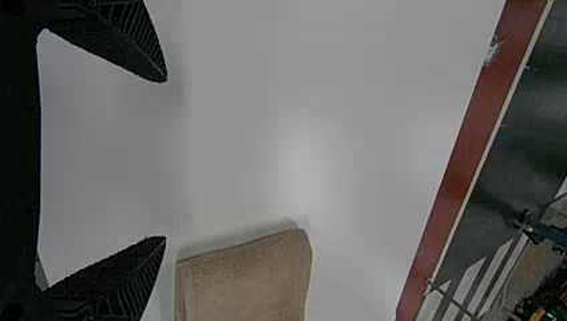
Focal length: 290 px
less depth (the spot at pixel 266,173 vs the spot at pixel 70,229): the spot at pixel 70,229
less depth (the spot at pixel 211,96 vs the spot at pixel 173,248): the spot at pixel 211,96
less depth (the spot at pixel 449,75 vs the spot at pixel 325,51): the spot at pixel 325,51
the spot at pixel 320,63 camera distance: 11.6 in
